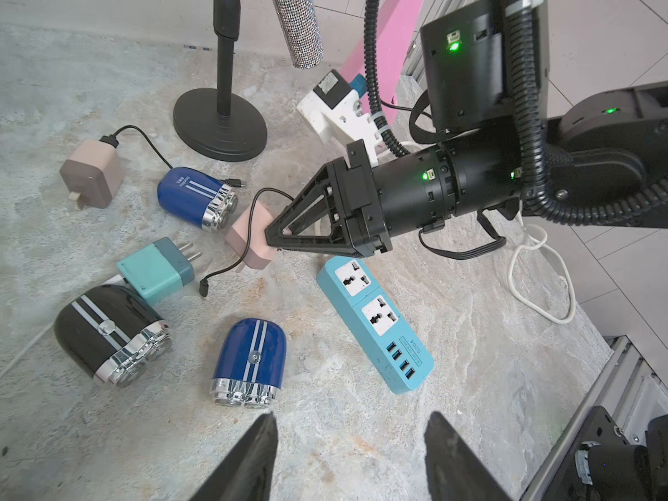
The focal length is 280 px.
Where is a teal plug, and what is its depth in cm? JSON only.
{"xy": [153, 272], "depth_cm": 24.1}
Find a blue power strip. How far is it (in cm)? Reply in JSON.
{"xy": [375, 320], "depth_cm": 30.7}
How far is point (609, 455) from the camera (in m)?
0.330
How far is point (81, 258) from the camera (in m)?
0.241
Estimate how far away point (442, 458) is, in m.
0.074
